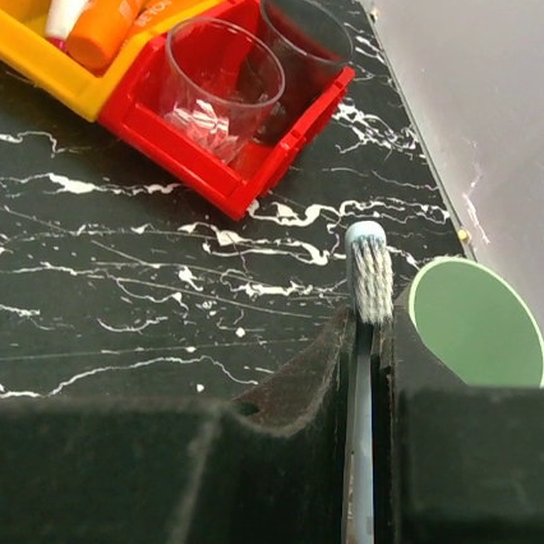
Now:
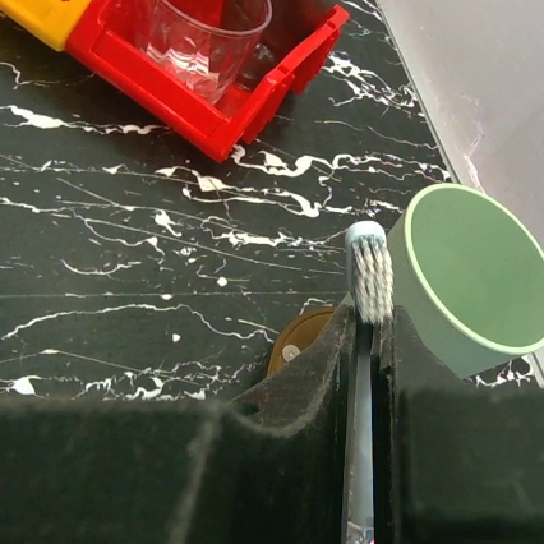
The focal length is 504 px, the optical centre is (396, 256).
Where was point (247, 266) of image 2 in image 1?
[262, 316]
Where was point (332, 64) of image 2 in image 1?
[338, 111]
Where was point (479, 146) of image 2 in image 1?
[477, 186]
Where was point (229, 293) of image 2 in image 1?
[246, 343]
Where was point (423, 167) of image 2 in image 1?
[424, 209]
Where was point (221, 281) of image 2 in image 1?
[239, 332]
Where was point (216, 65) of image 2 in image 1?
[235, 129]
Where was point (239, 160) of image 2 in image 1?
[253, 212]
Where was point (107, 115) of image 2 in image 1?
[134, 177]
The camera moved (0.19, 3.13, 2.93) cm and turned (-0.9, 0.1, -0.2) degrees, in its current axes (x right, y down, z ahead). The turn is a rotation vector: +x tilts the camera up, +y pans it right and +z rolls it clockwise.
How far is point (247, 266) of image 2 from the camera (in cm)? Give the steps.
In image 1: (262, 316)
Lens distortion: small
Without the rotation = (262, 316) rotated by (0.9, -0.1, 0.2) degrees = (261, 308)
Shift in y = 308 − 266 = 42 px
Pixels from centre = 308 − 256 = 52 px
Depth = (focal length × move down − pixels from centre × move ahead) ÷ shift = (504 × 3.13 − 52 × 2.93) ÷ 42 = (1577.52 − 152.36) ÷ 42 = 1425.16 ÷ 42 = 33.9 cm
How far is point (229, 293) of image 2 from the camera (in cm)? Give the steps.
In image 1: (246, 343)
Lens distortion: small
Without the rotation = (246, 343) rotated by (0.9, -0.1, 0.2) degrees = (245, 334)
Shift in y = 334 − 293 = 41 px
Pixels from centre = 334 − 256 = 78 px
Depth = (focal length × move down − pixels from centre × move ahead) ÷ shift = (504 × 3.13 − 78 × 2.93) ÷ 41 = (1577.52 − 228.54) ÷ 41 = 1348.98 ÷ 41 = 32.9 cm
